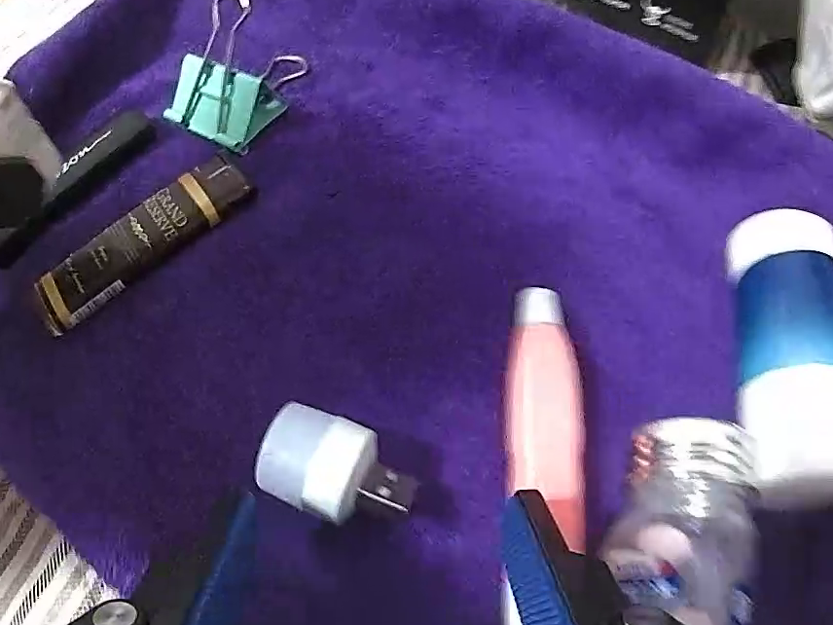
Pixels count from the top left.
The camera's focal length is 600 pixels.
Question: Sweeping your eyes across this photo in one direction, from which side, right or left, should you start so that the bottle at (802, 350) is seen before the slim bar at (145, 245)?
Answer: right

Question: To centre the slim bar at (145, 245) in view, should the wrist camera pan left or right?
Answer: left

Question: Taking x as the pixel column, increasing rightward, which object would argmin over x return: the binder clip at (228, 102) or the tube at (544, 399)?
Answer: the binder clip

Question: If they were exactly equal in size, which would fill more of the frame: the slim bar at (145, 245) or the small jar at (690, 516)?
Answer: the small jar

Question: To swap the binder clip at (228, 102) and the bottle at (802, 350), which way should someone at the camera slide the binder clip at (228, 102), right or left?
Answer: right

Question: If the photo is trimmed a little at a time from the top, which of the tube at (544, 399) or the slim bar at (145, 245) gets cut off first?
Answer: the slim bar

